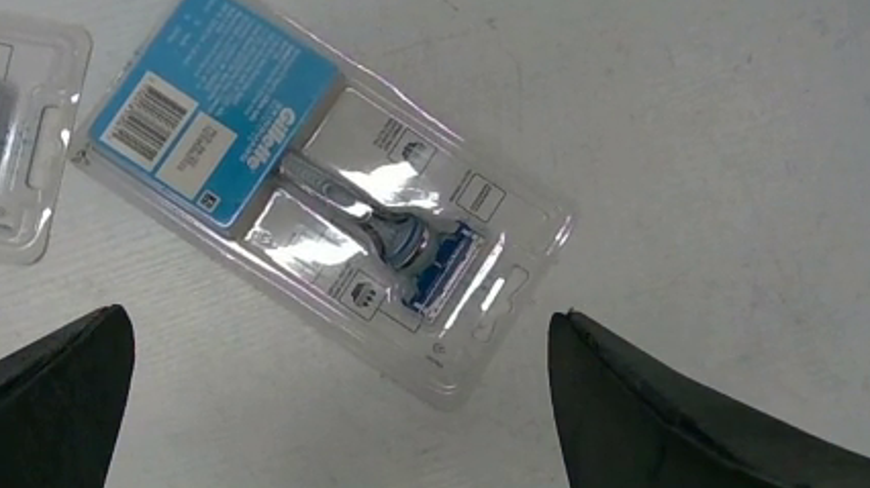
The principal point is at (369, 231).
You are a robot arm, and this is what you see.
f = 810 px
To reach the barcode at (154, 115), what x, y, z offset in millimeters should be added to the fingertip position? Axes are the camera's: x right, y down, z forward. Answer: (-80, -63, 168)
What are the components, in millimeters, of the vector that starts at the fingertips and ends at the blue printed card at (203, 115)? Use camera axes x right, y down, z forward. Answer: (-61, -63, 169)
